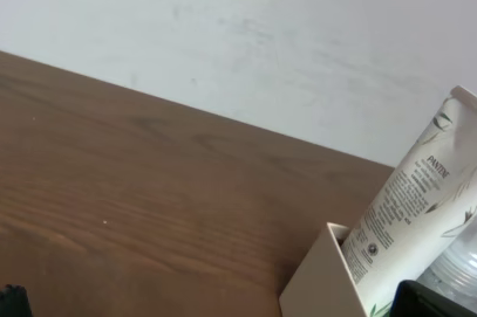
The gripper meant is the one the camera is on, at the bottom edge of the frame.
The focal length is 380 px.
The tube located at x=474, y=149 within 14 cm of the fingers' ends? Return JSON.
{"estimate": false}
